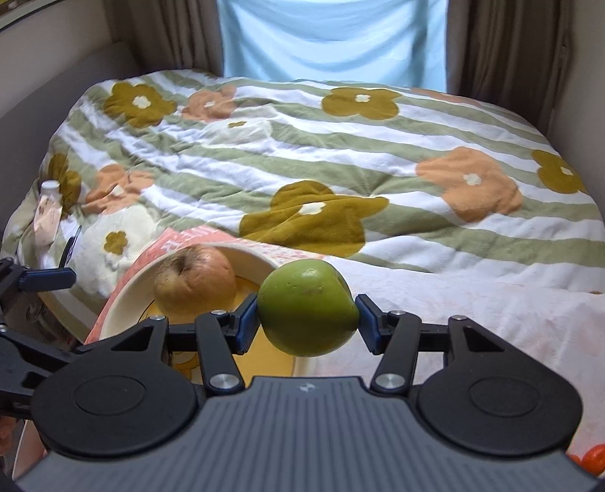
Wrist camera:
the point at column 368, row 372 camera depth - 201 mm.
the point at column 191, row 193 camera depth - 675 mm.
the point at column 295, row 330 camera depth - 116 mm.
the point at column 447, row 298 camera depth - 241 mm.
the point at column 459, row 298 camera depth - 240 mm.
